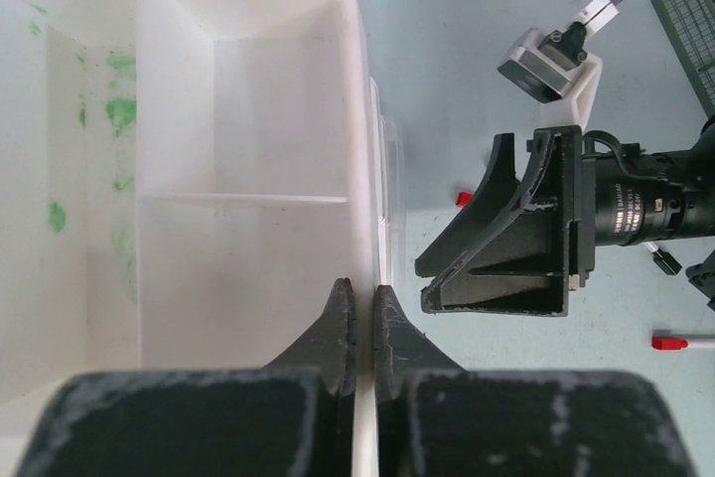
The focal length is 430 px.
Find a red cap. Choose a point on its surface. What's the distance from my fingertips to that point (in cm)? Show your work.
Where the fingertips would meet: pixel (371, 291), depth ≈ 14.9 cm
Red cap: pixel (661, 343), depth ≈ 43.5 cm
Ahead = object depth − fingertip depth = 43.5 − 14.9 = 28.6 cm
Right of the fingertips ≈ 29.6 cm
Down from the fingertips ≈ 8.8 cm
Straight-line distance = √(ahead² + right² + down²) = √(28.6² + 29.6² + 8.8²) = 42.1 cm
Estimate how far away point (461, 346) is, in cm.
40.9
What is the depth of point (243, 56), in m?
0.217
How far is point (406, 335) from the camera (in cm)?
9.4
